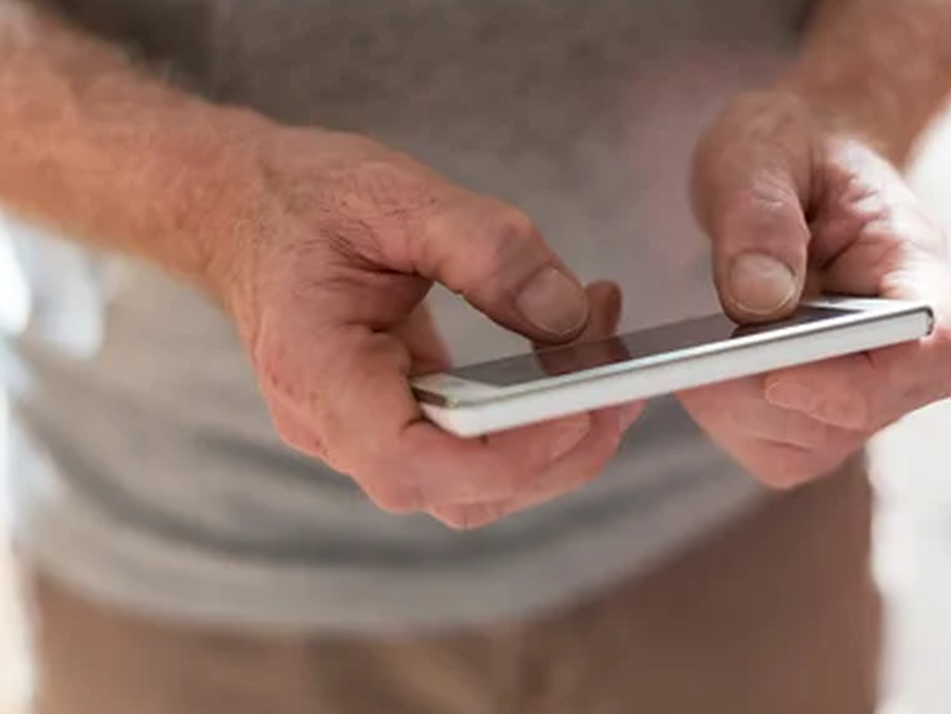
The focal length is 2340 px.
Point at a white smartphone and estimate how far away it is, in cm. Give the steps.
Location: (657, 363)
Opposite edges: (423, 408), (932, 313)
Span in the image = √((932 − 423)² + (408 − 313)²) = 518 px
True span ≈ 13.8 cm
Distance = focal length × true span / span in the image = 2340 × 13.8 / 518 = 62.3 cm
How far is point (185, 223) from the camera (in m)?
0.717
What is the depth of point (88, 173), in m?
0.738
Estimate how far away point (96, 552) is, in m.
0.847
